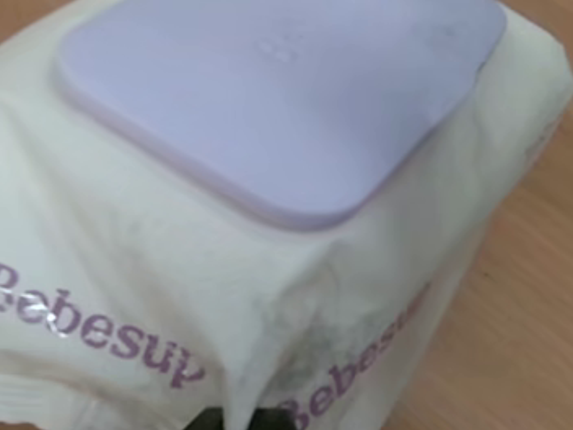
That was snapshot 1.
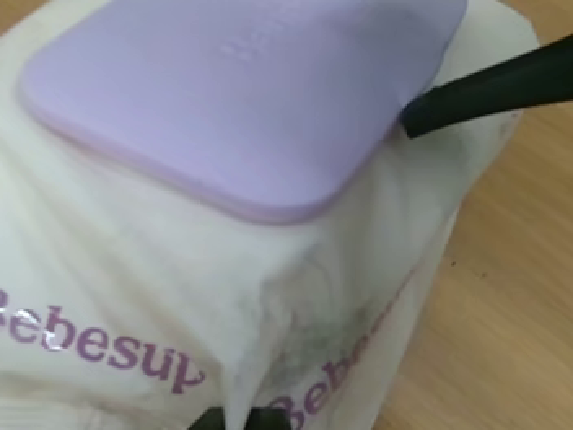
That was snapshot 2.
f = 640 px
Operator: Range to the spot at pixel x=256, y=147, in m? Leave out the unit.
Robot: 0.125
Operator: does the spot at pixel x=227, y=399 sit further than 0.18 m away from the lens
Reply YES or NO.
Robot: NO
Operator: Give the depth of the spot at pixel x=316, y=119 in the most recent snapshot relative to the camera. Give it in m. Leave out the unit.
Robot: 0.133
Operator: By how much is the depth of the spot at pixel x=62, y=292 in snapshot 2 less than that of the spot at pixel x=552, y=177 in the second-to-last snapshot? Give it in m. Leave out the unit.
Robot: 0.149
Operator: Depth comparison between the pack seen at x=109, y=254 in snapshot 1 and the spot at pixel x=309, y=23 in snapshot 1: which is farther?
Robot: spot at pixel x=309, y=23 in snapshot 1
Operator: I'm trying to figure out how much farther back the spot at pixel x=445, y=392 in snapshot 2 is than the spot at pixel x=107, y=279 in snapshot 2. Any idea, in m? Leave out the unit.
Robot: 0.077
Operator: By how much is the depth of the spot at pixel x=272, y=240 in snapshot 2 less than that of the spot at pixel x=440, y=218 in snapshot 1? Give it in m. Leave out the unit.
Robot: 0.033
